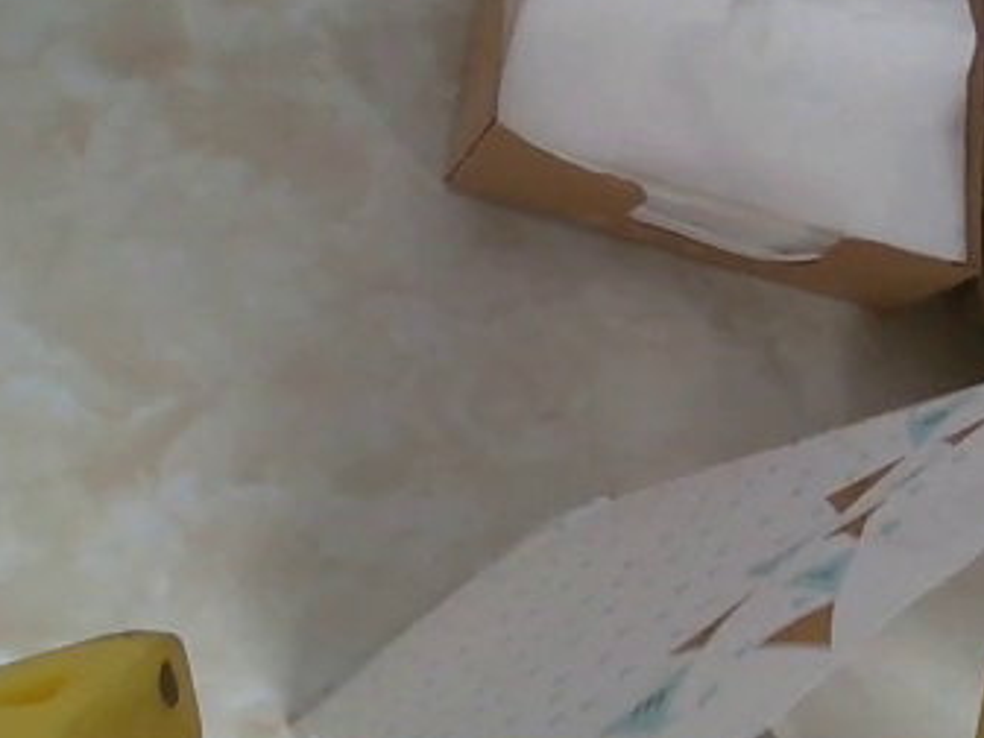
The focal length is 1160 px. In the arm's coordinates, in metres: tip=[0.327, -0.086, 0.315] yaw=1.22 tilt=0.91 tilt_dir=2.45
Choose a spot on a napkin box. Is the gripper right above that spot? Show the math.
Napkin box: pixel (499, 165)
Spot straight below the gripper: (198, 723)
Gap right in the image ≈ 0.076 m
Gap up in the image ≈ 0.188 m
Image right, in the arm's axes = (cos(yaw), sin(yaw)) = (cos(1.22), sin(1.22)) = (0.344, 0.939)
Image up, in the arm's axes = (-sin(yaw), cos(yaw)) = (-0.939, 0.344)
Move = gap right * image right + gap up * image up = 0.076 * (0.344, 0.939) + 0.188 * (-0.939, 0.344) = (-0.150, 0.136) m
New position = tip + move = (0.327, -0.086) + (-0.150, 0.136) = (0.177, 0.050) m
Length of the move = sqrt((-0.150)^2 + 0.136^2) = 0.202 m
Lined up (within 0.02 m)? 0.202 >= 0.02, so no
